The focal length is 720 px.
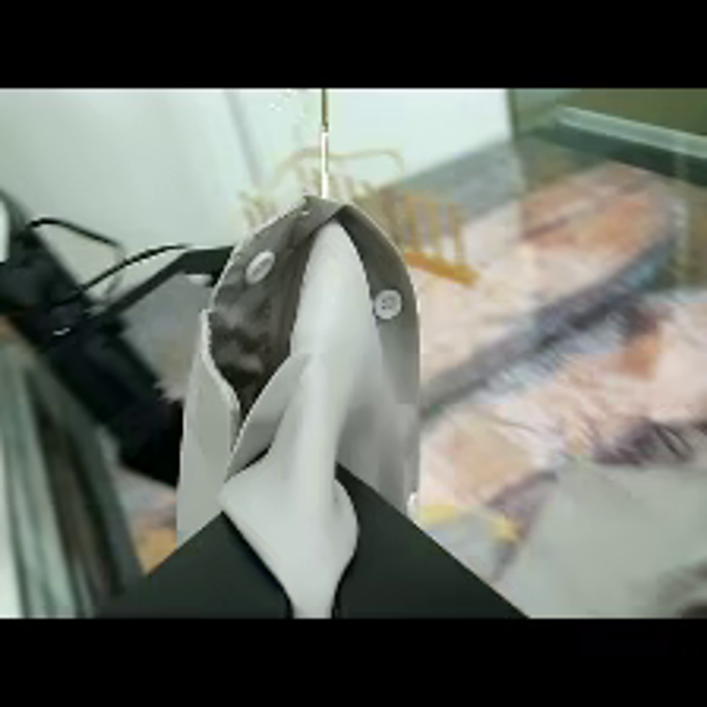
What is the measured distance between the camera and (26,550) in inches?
27.71

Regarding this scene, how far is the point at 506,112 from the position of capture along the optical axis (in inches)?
57.47

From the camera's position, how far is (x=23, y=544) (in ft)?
2.332

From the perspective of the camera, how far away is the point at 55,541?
2.407 feet

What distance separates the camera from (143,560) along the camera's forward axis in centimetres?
68.3
